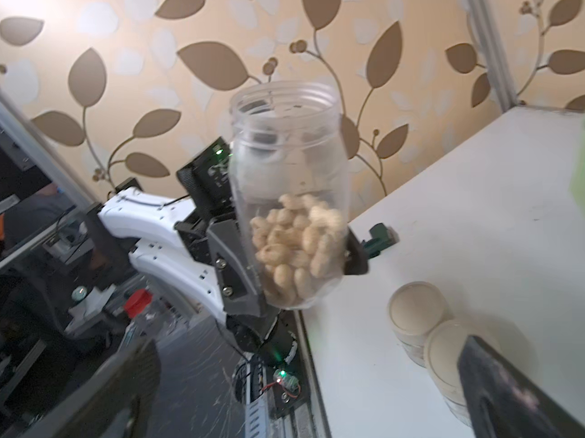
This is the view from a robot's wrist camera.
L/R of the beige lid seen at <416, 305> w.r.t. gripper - Right.
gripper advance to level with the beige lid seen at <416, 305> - 23.5 centimeters.
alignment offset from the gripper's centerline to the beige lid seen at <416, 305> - Right 14.8 centimeters; down 23.2 centimeters.
